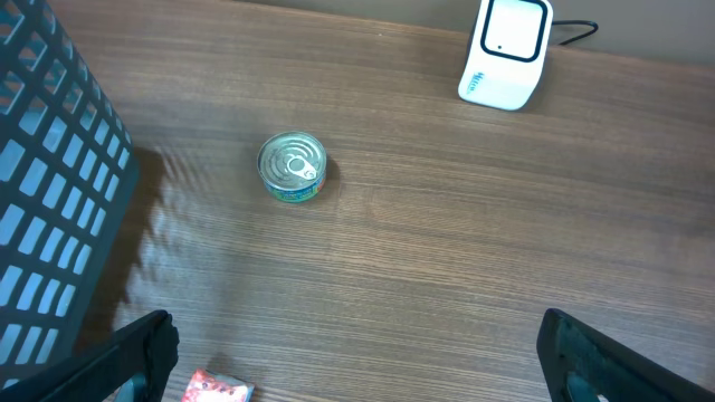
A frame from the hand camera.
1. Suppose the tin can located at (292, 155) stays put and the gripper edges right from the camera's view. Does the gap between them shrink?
no
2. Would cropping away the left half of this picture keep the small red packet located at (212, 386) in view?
no
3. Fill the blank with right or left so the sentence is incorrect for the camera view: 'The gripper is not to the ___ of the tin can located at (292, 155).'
right
